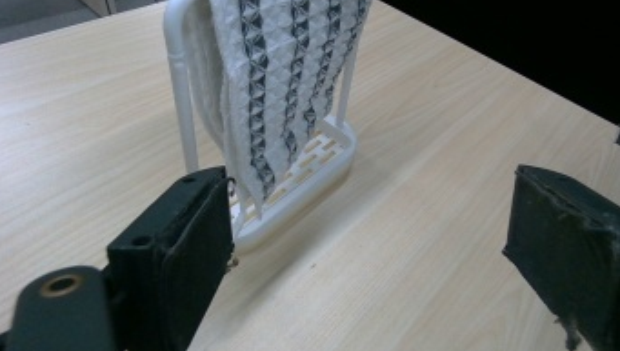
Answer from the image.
The range from the camera to the rack located at (x=295, y=188) is 12.9in.
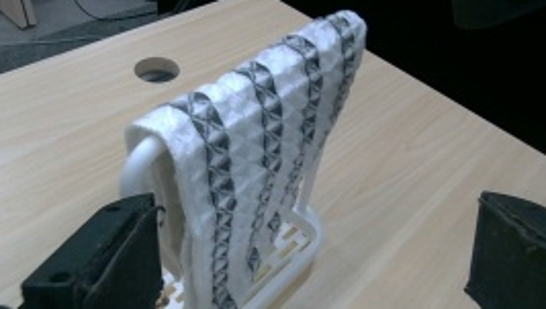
The range from the camera to the towel located at (x=258, y=160) is 7.6in.
